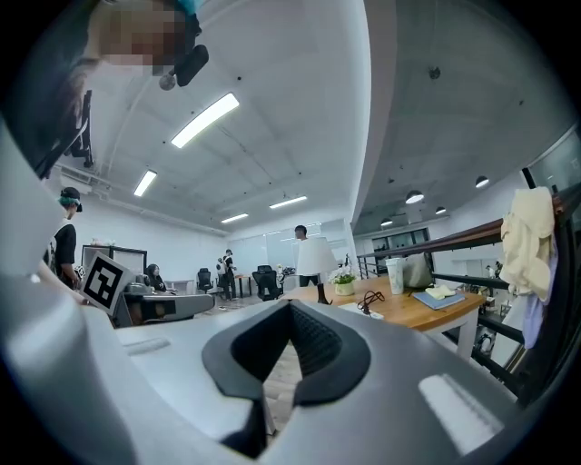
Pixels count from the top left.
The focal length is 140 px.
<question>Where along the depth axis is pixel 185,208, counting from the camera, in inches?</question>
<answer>Estimated at 175.4 inches.</answer>
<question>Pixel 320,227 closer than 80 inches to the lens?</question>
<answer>no</answer>
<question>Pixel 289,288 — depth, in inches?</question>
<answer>That's 137.0 inches.</answer>
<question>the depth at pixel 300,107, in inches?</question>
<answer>Estimated at 80.7 inches.</answer>
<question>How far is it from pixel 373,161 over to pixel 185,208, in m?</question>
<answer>About 5.893 meters apart.</answer>
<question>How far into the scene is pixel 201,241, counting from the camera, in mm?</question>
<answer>Looks like 4938 millimeters.</answer>
